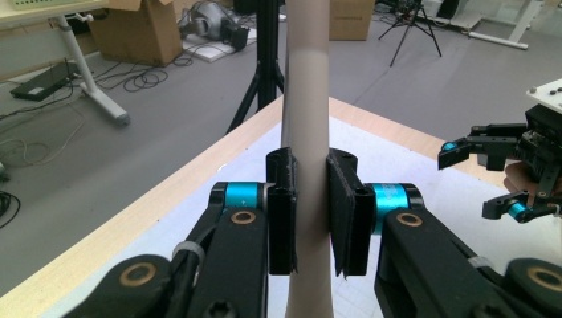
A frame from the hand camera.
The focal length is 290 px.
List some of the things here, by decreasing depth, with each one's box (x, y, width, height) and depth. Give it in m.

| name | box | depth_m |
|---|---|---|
| cardboard box | [90, 0, 93, 66] | 1.953 |
| black flat device | [11, 62, 67, 39] | 1.855 |
| black tripod | [227, 0, 57, 134] | 1.392 |

